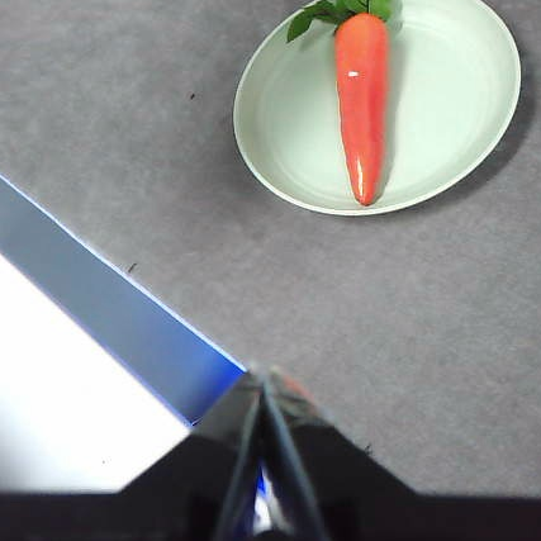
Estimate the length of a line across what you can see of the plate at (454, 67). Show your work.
Real span ≈ 19.6 cm
Edges: (238, 146), (517, 54)
Span in pixels = sqrt((517 - 238)^2 + (146 - 54)^2) = 294 px
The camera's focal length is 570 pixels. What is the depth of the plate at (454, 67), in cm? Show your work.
Distance = focal length * real span / span in pixels = 570 * 19.6 / 294 = 38.0 cm
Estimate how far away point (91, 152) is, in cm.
48.8
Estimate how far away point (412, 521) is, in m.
0.055
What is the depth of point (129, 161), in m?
0.472
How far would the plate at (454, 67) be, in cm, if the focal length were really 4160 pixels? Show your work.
Distance = focal length * real span / span in pixels = 4160 * 19.6 / 294 = 277.3 cm
